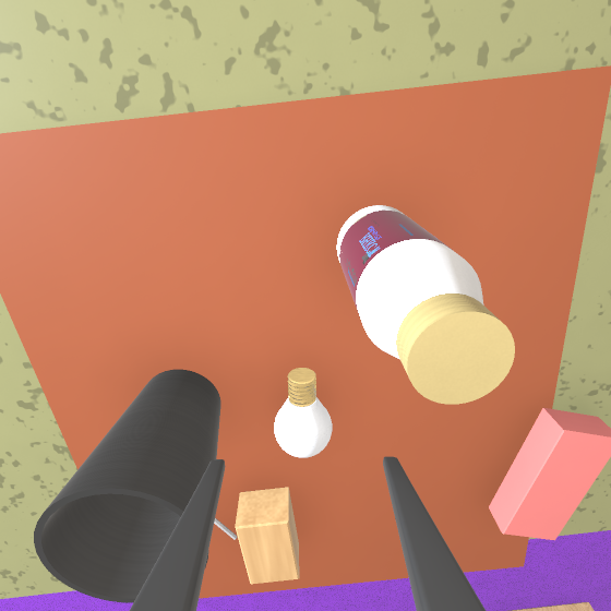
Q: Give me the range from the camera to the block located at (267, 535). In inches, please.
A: 10.6 in or so.
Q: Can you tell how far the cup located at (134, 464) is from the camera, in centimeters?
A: It's roughly 16.8 cm from the lens.
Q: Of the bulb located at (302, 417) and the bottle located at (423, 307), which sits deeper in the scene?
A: I think the bulb.
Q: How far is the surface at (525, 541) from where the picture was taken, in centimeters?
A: Roughly 32.6 cm from the viewpoint.
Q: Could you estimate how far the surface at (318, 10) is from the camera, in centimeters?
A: It's roughly 18.0 cm from the lens.
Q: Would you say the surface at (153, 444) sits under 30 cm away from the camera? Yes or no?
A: Yes.
